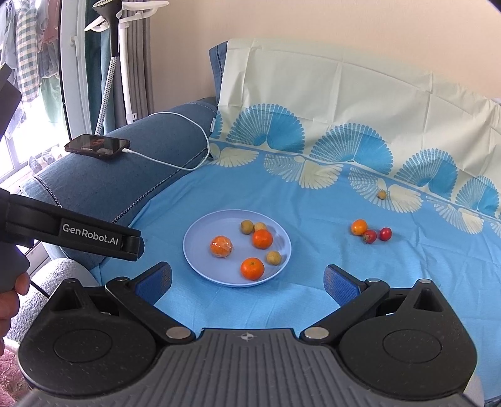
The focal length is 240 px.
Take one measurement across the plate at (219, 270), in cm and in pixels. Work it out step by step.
Actual size ≈ 19.4 cm
Edges: (183, 248), (291, 248)
Size in the image = 291 - 183 = 108 px
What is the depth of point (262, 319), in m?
0.317
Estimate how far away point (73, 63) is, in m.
0.708
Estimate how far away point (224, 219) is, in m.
0.486
